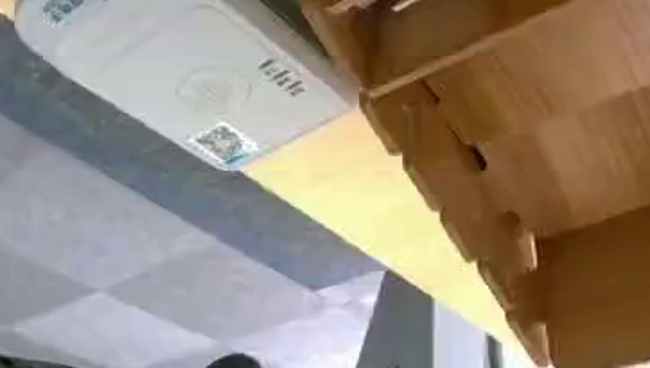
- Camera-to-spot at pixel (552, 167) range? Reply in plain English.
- I'd say 295 millimeters.
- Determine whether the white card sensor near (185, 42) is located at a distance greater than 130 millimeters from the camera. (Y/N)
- Y
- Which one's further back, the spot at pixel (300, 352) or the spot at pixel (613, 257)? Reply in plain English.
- The spot at pixel (300, 352) lies farther out.
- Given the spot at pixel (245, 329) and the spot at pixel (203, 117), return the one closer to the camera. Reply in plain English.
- The spot at pixel (203, 117), I think.
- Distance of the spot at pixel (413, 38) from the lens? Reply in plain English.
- Close to 242 millimeters.
